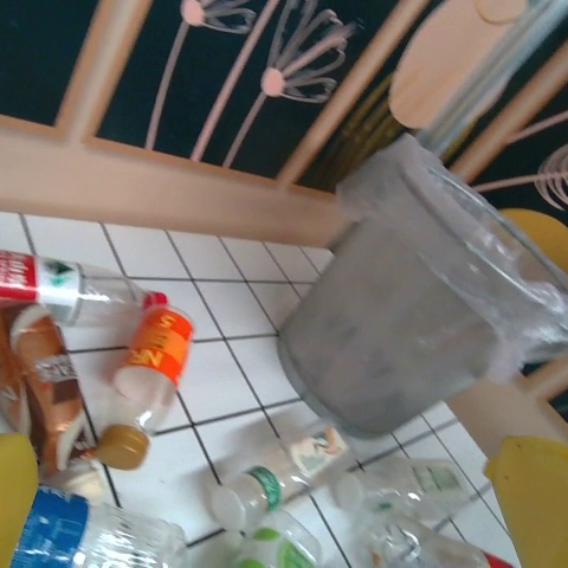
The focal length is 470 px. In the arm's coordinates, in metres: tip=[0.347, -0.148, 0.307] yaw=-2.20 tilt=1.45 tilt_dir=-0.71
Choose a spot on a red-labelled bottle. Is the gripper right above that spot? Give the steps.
Red-labelled bottle: at (12, 278)
Spot straight below the gripper: below the picture
Offset right in the picture: about -0.106 m
Offset up in the picture: about 0.268 m
Picture right, in the arm's axes = (cos(yaw), sin(yaw)) = (cos(-2.20), sin(-2.20)) = (-0.589, -0.808)
Picture up, in the arm's axes = (-sin(yaw), cos(yaw)) = (0.808, -0.589)
Move = offset right * picture right + offset up * picture up = -0.106 * (-0.589, -0.808) + 0.268 * (0.808, -0.589) = (0.279, -0.072) m
Goal = tip + move = (0.347, -0.148) + (0.279, -0.072) = (0.626, -0.220) m
Length of the move = sqrt(0.279^2 + (-0.072)^2) = 0.288 m
Lined up (within 0.02 m)? 0.288 >= 0.02, so no
